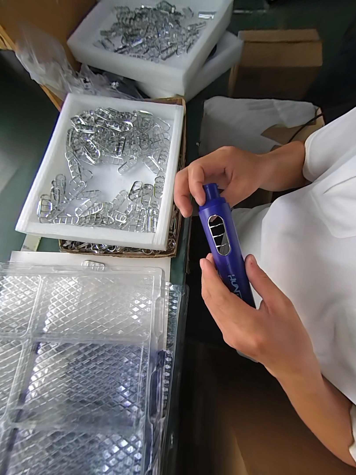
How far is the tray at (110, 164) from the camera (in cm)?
36.5
